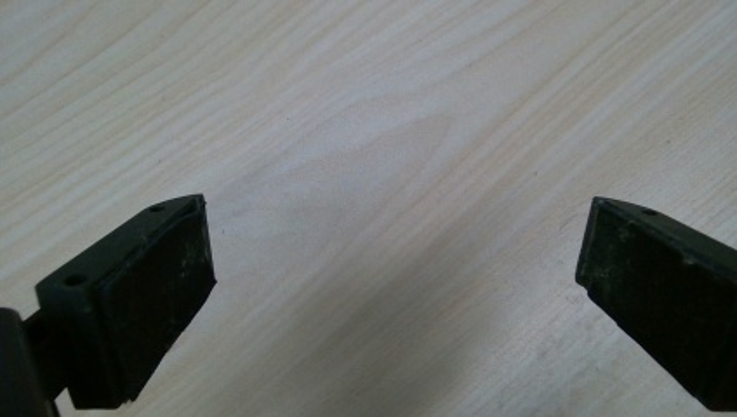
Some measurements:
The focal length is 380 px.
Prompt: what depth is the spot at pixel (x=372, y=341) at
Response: 0.134 m

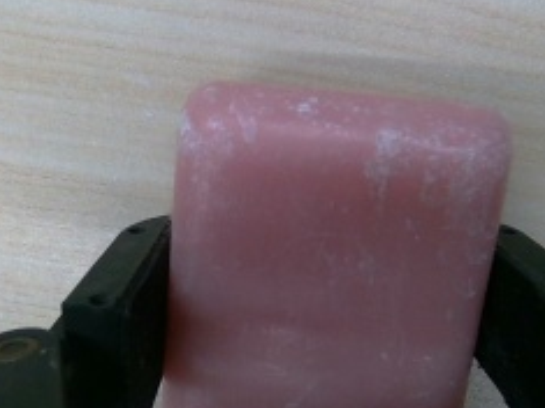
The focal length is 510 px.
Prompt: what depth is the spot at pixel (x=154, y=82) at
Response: 0.105 m

